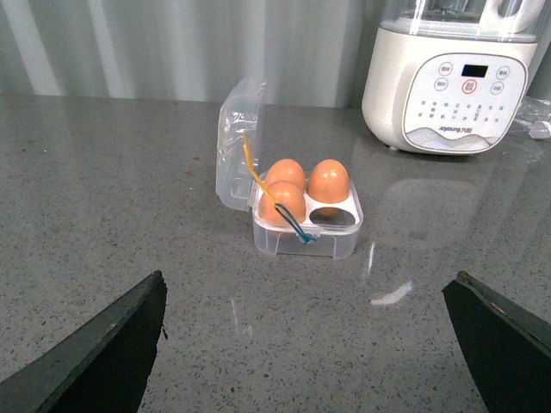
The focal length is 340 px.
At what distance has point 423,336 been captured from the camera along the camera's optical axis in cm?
24.4

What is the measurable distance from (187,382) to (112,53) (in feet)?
2.236

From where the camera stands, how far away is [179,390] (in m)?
0.205

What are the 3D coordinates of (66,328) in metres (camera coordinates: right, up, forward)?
(-0.145, -0.081, 0.237)

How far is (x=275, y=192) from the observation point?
29.1 cm

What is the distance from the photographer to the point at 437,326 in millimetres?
252

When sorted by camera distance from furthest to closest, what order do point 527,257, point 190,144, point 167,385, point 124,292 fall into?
point 190,144, point 527,257, point 124,292, point 167,385

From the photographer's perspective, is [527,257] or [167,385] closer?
[167,385]

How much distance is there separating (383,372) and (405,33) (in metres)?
0.420

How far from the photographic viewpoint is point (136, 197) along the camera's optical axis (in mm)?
386

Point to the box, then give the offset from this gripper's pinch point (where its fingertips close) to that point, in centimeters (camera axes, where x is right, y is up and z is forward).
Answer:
(344, 243), offset (5.2, -0.7, 20.0)

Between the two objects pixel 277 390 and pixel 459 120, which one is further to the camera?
pixel 459 120

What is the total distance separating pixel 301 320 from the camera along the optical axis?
25.2 centimetres

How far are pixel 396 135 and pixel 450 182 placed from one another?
0.335ft

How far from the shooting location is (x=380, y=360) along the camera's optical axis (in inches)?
8.95

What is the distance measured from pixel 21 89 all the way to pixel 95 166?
0.447 metres

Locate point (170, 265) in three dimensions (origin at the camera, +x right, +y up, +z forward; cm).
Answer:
(-8.9, -4.6, 29.4)

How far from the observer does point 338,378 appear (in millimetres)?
216
